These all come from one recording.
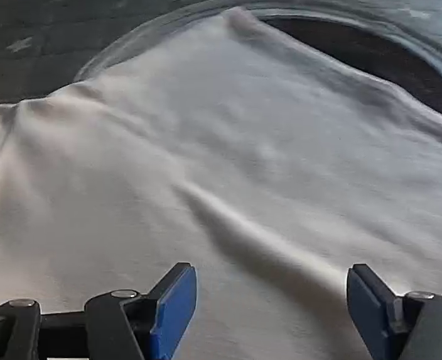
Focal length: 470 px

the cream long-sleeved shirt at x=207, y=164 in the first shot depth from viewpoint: 265 mm.
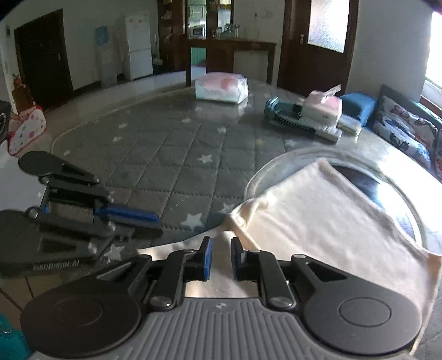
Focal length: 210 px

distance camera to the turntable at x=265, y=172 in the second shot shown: 297 mm.
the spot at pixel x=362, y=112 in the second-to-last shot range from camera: 302 mm.
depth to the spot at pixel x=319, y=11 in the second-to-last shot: 415 mm.
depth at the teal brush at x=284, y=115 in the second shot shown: 422 mm.
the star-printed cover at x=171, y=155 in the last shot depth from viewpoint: 321 mm.
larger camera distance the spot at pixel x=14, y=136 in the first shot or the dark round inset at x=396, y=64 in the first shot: The dark round inset at x=396, y=64 in the first shot.
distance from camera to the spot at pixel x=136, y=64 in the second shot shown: 3049 mm.
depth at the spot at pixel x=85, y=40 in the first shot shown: 368 mm.
